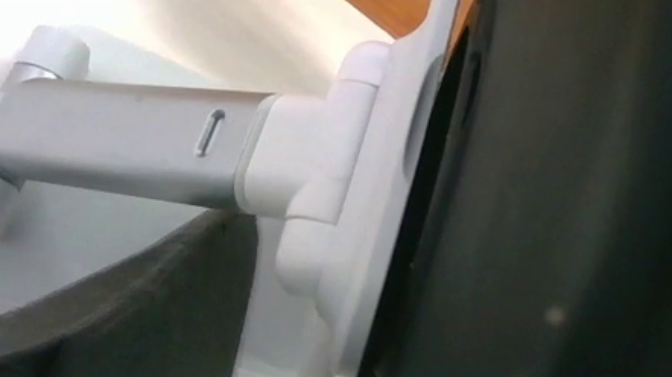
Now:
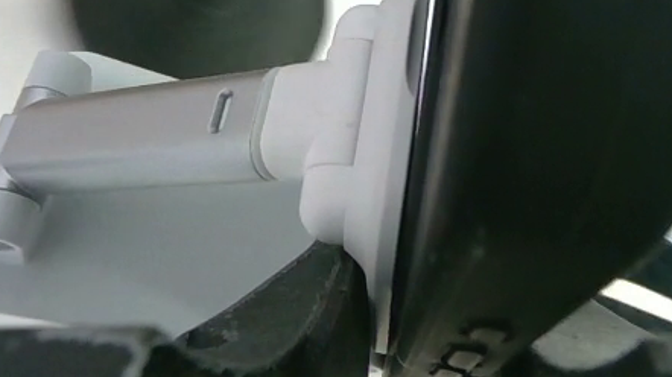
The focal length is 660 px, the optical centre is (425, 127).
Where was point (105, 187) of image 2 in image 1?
moved
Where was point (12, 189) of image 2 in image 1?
moved
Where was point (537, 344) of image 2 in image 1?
on the gripper
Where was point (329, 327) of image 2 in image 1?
on the gripper
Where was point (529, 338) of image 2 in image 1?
on the gripper
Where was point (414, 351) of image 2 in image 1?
on the gripper
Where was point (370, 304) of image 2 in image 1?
on the gripper
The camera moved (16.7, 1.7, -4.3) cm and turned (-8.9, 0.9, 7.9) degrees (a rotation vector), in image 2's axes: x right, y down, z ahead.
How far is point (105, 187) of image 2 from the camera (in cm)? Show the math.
Same point in image 1: it moved, so can't triangulate
Depth by eye ≈ 13.1 cm
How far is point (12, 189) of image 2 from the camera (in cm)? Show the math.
Same point in image 1: it moved, so can't triangulate
Depth by eye ≈ 13.5 cm
